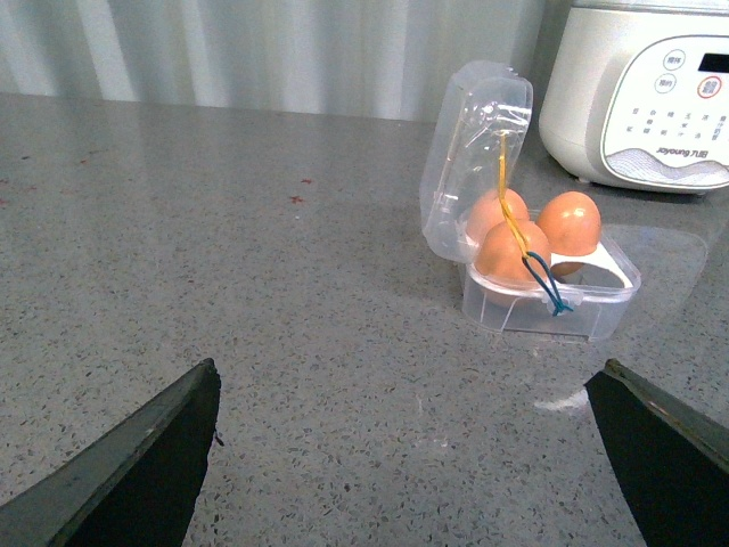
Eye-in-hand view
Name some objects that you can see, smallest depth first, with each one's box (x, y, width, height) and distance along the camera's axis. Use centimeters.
1. brown egg: [474, 220, 77, 64], 25.7 cm
2. brown egg: [466, 189, 64, 55], 27.6 cm
3. brown egg: [536, 191, 65, 85], 28.8 cm

